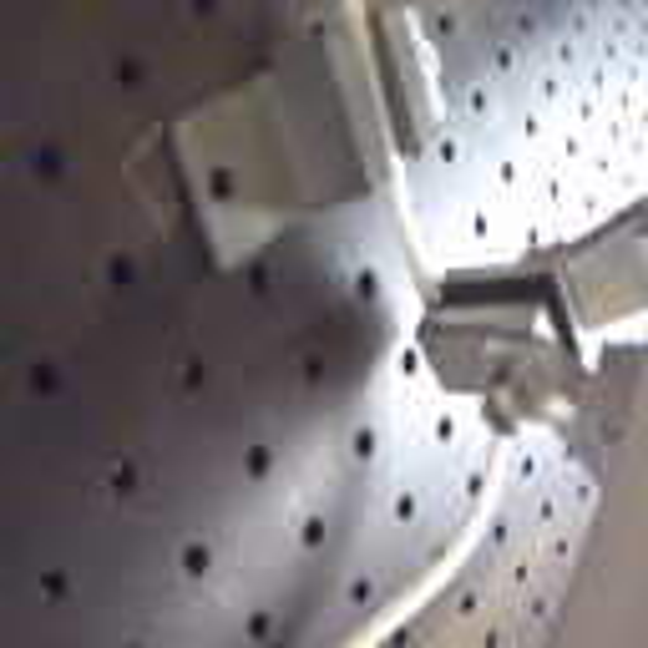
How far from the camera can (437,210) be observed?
169mm

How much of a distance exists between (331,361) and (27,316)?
7.9 centimetres

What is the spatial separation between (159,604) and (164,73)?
95mm

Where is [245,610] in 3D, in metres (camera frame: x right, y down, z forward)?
(-0.022, 0.056, 0.131)

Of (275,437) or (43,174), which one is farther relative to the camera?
(275,437)

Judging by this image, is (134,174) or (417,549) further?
(417,549)

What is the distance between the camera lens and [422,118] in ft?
0.41

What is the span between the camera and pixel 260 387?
13.3 centimetres

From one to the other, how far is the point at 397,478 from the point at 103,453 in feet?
0.29

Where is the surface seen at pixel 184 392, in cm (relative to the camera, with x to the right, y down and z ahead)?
(-3.4, 1.1, 12.1)

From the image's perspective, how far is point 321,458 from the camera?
0.473ft

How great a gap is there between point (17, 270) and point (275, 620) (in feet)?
0.31

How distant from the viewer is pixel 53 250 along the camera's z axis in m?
0.10

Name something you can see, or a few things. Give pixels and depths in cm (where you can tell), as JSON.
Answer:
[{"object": "cable", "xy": [407, 215]}, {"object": "bracket", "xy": [280, 154], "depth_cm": 13.1}]

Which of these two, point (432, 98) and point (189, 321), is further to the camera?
point (432, 98)

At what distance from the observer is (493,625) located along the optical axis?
196 millimetres

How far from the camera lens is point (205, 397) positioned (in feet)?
0.41

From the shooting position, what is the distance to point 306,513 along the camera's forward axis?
0.14m
